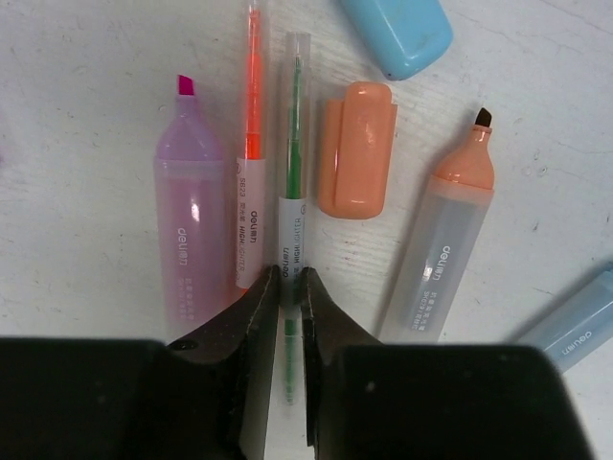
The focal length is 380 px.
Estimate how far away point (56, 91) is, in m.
0.122
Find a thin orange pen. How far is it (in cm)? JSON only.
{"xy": [250, 163], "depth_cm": 12.8}
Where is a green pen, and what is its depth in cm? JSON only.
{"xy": [297, 71], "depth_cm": 12.2}
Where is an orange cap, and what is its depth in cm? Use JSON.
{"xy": [360, 122], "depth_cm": 11.6}
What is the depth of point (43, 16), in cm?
11.5
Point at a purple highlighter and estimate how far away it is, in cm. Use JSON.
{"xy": [188, 163], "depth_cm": 12.7}
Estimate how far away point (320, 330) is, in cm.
8.5
